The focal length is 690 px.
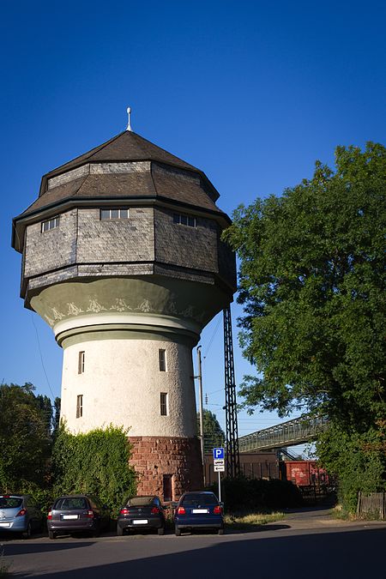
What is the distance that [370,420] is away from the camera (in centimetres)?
2570

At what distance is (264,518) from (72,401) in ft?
30.1

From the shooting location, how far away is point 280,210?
27.1 m

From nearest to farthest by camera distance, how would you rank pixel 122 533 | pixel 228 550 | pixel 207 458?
pixel 228 550, pixel 122 533, pixel 207 458

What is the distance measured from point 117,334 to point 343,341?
9.63m

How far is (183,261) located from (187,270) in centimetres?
44

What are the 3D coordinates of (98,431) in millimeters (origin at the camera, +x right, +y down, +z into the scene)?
(-3791, 5695, 27703)

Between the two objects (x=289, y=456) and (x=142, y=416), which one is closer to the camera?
(x=142, y=416)

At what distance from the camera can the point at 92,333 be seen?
2884cm

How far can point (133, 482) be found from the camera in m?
27.0

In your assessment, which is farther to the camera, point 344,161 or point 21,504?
point 344,161

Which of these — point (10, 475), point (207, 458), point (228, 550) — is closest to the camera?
point (228, 550)

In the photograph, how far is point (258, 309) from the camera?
101 ft

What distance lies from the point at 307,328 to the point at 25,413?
27640mm

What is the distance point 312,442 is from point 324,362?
4949 mm

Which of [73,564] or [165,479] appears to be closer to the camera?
[73,564]

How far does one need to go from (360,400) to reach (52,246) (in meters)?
13.8

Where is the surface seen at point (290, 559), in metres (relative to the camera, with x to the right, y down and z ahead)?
(1.74, 4.83, 12.38)

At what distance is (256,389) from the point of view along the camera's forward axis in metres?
27.5

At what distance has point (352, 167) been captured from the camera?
29.0m

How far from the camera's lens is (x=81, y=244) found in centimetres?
2794

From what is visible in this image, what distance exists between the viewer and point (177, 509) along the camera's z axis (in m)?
20.2

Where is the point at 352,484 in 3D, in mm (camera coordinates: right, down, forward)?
(5800, 7098, 25250)
